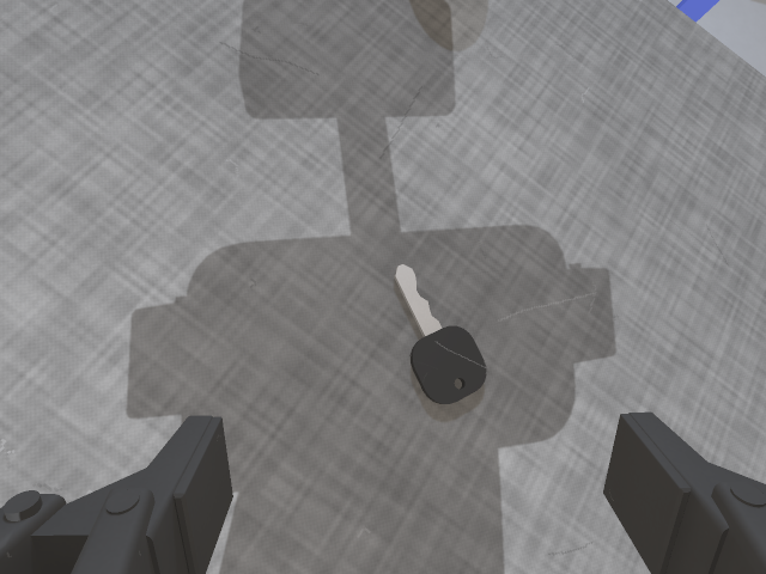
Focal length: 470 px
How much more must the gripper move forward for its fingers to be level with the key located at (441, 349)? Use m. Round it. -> 0.07
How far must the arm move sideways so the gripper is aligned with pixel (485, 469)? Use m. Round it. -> 0.03 to the right
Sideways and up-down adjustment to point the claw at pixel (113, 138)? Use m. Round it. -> 0.10 to the left, then 0.06 up
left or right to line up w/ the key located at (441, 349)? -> right
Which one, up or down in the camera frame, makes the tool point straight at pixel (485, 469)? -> down
